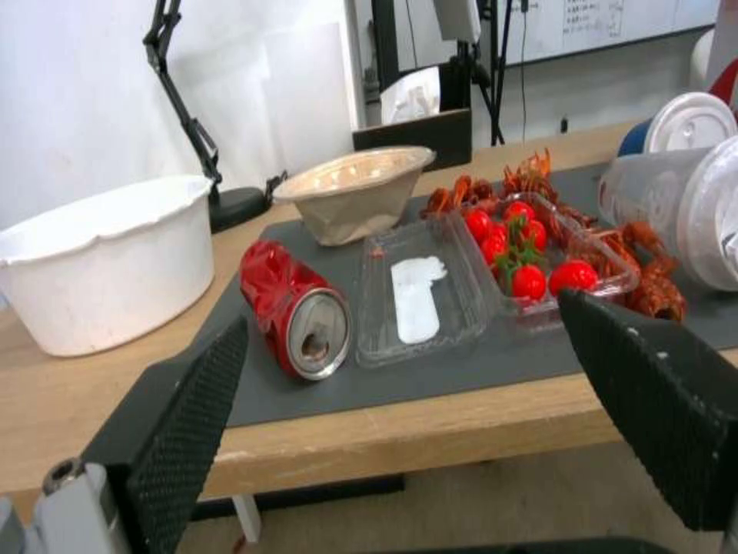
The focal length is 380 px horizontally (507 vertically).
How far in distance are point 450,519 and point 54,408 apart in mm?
962

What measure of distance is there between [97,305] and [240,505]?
841 millimetres

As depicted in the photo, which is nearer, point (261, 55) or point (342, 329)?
point (342, 329)

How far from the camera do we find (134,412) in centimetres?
8.3

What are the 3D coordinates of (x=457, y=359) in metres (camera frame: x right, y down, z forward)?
(0.066, 0.043, 0.273)

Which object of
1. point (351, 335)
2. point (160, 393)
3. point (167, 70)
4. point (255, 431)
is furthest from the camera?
point (167, 70)

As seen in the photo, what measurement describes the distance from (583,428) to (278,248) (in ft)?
0.846

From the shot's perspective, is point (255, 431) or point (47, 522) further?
point (255, 431)

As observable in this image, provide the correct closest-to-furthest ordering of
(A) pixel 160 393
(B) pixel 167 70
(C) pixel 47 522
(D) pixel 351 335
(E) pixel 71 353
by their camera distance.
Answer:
1. (C) pixel 47 522
2. (A) pixel 160 393
3. (D) pixel 351 335
4. (E) pixel 71 353
5. (B) pixel 167 70

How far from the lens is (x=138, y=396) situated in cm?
8.7

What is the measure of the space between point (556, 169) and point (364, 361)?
48.2cm

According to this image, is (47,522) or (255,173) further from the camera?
(255,173)

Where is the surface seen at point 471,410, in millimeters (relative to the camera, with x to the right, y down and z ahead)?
(65, 61, 235)

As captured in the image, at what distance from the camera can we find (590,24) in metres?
2.366

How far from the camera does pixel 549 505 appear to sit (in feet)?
3.336

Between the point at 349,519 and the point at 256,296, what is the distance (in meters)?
0.913

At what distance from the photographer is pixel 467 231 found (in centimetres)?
36.9

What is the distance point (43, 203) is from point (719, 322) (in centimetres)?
117.5

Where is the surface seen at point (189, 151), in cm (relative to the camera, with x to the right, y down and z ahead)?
(-39.5, -21.5, 83.0)

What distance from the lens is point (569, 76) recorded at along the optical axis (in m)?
2.643

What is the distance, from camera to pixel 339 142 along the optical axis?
78.8cm

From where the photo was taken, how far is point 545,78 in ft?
8.677

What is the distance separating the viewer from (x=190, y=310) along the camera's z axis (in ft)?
1.406
